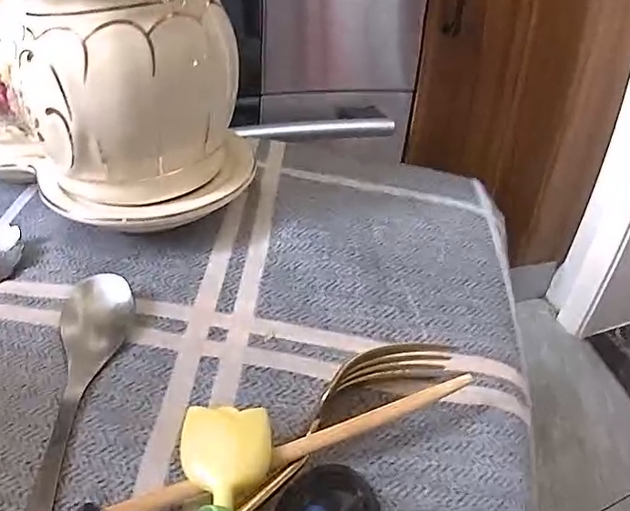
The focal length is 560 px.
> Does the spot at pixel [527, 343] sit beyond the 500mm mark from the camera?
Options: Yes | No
Yes
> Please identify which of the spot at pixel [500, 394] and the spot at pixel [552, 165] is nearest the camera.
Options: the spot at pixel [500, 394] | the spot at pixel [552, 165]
the spot at pixel [500, 394]
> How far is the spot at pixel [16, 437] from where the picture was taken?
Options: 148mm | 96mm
148mm
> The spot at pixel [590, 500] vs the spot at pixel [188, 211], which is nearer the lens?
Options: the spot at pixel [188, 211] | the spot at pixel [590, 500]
the spot at pixel [188, 211]
